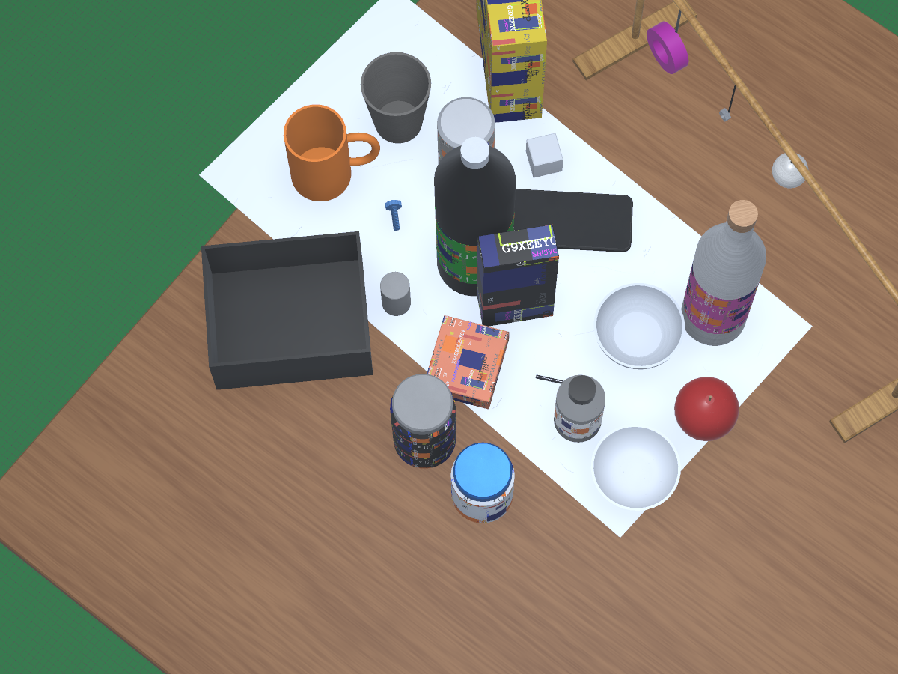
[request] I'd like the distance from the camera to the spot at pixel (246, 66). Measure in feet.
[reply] 11.7 feet.
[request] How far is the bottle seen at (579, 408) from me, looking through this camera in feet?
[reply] 8.1 feet.
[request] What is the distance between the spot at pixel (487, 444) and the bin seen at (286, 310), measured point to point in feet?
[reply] 1.0 feet.
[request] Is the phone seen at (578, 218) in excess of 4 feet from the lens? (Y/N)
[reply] Y.
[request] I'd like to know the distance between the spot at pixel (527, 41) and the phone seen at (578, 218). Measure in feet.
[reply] 0.8 feet.
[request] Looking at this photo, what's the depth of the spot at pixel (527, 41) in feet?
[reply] 8.2 feet.
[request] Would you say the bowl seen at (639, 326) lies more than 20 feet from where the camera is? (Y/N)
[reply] N.
